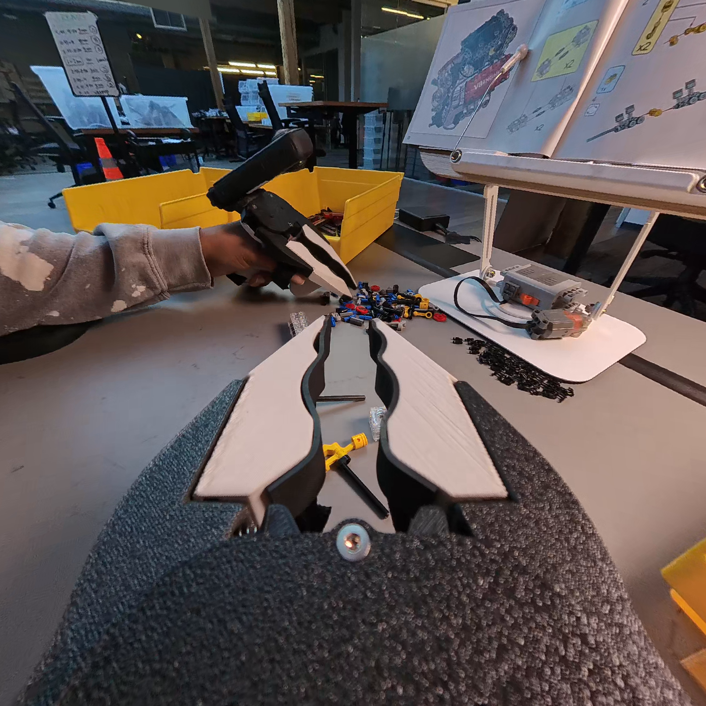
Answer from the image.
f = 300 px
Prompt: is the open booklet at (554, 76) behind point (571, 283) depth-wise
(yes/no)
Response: No

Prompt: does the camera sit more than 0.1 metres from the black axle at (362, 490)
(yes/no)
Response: Yes

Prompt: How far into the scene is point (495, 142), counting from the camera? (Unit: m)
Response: 0.283 metres

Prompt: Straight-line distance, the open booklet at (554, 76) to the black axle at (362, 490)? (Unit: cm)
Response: 36.0 centimetres

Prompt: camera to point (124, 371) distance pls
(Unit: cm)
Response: 28.7 centimetres

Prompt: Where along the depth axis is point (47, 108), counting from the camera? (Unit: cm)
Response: 412.0 centimetres

